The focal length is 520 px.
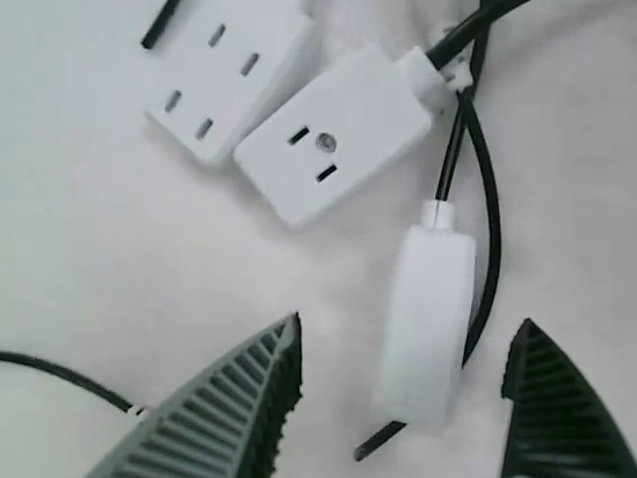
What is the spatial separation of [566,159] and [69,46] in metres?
0.161

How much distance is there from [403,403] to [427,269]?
36 mm

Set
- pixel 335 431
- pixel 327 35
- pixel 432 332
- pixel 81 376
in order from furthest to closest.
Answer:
pixel 81 376 > pixel 335 431 > pixel 327 35 > pixel 432 332

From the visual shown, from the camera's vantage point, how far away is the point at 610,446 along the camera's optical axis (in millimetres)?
83

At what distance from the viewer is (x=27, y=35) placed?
0.182 metres

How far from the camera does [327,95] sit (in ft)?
0.441

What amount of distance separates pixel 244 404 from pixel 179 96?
0.092m

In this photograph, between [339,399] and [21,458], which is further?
[21,458]

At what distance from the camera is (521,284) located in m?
0.152

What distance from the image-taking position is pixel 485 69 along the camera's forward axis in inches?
5.69

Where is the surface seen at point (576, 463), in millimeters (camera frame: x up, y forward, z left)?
(-35, 81, -40)

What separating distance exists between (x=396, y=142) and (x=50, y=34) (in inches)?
5.02

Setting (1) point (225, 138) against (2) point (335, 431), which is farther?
(2) point (335, 431)

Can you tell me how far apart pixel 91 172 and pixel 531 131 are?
5.64 inches

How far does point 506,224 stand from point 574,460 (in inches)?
3.13

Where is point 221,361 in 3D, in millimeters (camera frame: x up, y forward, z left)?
(-25, 109, 20)

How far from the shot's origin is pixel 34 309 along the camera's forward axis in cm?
20.0

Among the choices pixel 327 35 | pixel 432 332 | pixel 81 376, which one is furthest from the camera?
pixel 81 376

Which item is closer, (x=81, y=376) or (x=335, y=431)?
(x=335, y=431)

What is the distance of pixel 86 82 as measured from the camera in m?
0.178

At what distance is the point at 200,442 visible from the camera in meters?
0.089

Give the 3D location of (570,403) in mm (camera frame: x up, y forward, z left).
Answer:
(-29, 93, -45)

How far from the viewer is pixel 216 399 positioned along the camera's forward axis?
0.324ft
